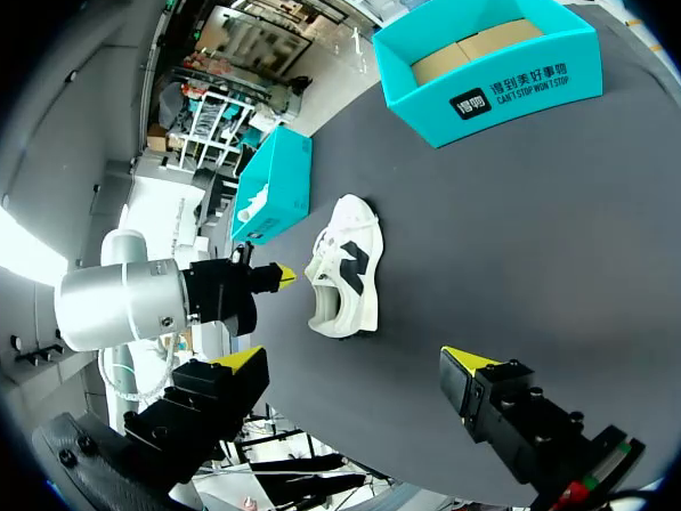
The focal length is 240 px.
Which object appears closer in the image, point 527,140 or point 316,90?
point 527,140

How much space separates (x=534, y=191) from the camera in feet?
0.819

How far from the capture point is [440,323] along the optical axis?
1.128 feet

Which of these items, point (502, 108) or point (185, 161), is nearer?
point (502, 108)

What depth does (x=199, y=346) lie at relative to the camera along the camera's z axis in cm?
379.8

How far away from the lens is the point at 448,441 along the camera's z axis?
0.912ft

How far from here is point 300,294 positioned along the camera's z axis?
67.1 cm

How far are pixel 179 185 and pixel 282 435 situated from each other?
468.3cm

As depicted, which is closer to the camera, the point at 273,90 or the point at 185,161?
the point at 273,90

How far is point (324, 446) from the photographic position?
5.294 ft

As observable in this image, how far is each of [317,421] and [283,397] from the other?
206 mm

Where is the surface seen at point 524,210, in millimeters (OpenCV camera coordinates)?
(258, -67, 262)

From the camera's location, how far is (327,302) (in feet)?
1.438

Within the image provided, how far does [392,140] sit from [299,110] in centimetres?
324.0

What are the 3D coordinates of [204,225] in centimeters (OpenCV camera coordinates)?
(-252.2, -57.5, 391.8)

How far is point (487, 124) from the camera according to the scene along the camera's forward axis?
30.1cm

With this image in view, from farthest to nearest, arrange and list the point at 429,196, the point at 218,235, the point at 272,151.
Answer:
the point at 218,235 > the point at 272,151 > the point at 429,196

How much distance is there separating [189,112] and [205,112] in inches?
11.85

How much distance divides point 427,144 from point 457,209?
15.5 cm

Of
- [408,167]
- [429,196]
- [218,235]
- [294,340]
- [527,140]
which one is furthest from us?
[218,235]

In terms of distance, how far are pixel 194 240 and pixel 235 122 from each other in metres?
2.316

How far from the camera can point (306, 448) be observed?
182.8 cm

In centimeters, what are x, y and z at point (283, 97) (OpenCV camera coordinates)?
(-86.2, -230.8, 288.4)
